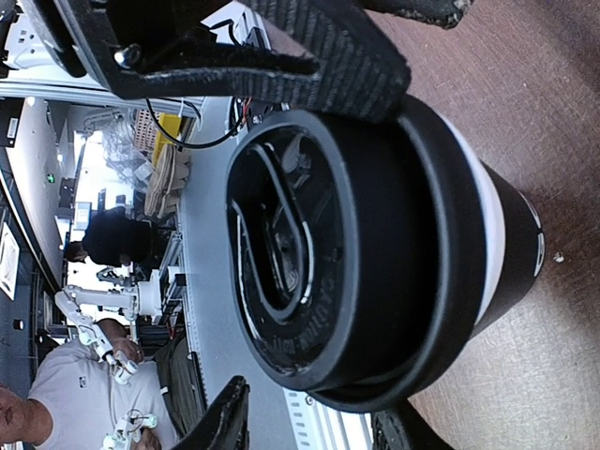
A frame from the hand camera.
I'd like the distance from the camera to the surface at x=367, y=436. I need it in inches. 8.0 inches
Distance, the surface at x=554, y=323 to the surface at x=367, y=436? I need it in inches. 6.5 inches
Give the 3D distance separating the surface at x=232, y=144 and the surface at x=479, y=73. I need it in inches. 14.9 inches
